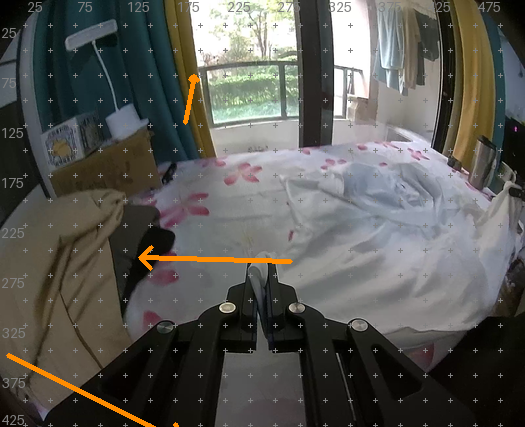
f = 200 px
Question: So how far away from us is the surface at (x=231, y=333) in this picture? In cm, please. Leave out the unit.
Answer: 6.5

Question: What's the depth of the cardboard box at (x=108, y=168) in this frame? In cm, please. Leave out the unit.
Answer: 32.7

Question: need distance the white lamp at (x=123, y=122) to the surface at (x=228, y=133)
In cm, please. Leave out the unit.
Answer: 145.0

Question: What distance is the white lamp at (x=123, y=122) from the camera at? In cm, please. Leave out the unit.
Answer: 39.7

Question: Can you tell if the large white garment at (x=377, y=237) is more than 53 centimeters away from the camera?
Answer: no

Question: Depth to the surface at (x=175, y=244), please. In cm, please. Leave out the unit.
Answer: 28.5

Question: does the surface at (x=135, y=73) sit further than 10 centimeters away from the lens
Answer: yes

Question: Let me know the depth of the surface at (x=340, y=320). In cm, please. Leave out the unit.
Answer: 18.3

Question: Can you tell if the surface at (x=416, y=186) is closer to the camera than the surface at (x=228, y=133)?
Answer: yes

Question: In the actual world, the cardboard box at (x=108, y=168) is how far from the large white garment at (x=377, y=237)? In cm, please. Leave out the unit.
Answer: 51.4

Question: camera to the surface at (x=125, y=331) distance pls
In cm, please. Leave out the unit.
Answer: 15.8

